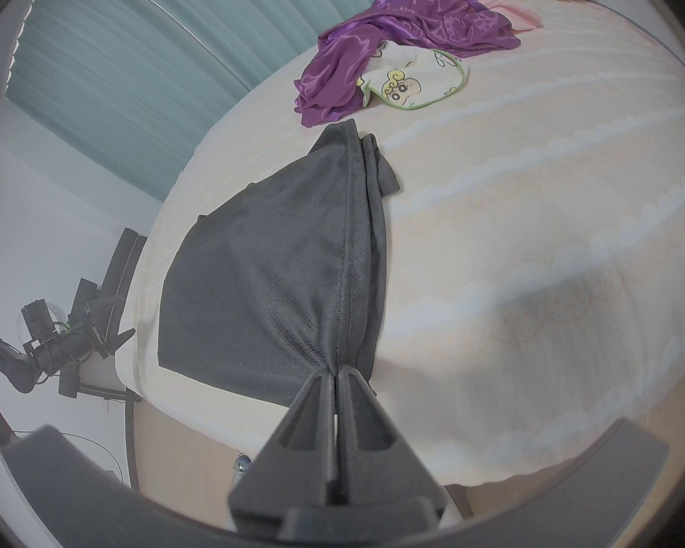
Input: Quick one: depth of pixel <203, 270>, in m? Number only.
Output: 0.211
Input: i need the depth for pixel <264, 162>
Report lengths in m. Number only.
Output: 0.282
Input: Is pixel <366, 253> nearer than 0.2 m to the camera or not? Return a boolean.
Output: true
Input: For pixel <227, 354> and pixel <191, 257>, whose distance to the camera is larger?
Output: pixel <191, 257>
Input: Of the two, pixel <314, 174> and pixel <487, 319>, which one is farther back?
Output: pixel <314, 174>
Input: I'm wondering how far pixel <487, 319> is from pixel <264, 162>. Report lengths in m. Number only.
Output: 0.333
